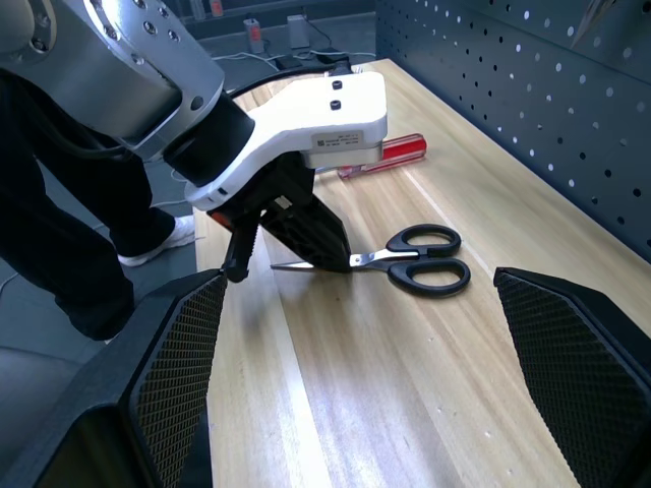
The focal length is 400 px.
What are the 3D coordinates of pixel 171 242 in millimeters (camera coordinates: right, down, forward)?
(-456, -5, 1228)

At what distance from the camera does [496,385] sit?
214 mm

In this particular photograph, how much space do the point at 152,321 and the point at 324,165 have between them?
0.146 meters

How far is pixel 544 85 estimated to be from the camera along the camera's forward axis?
31.0 centimetres

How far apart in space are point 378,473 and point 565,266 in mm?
182

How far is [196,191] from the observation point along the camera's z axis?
21.1cm

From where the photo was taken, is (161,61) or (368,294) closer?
(161,61)

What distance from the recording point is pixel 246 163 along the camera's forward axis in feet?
0.642

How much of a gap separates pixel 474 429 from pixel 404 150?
0.242 metres

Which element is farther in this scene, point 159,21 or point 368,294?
point 368,294

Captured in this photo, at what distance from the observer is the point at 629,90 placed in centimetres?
24.4

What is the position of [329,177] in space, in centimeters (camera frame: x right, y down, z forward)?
(0.8, -6.0, 36.3)

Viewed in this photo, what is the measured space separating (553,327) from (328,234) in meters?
0.180

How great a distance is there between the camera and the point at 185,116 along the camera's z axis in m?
0.184

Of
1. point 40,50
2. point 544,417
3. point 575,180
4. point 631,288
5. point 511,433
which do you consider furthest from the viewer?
point 575,180

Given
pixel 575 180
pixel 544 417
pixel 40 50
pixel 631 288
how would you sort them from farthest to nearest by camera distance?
1. pixel 575 180
2. pixel 631 288
3. pixel 40 50
4. pixel 544 417

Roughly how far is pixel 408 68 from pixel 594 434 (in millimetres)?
540

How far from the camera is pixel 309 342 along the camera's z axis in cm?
24.4

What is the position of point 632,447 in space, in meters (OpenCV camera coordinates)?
(0.048, 0.032, 0.062)

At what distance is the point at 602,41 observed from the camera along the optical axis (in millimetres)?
251

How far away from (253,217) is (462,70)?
0.309 meters

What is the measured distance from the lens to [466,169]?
35.5 cm

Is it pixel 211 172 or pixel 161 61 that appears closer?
pixel 161 61
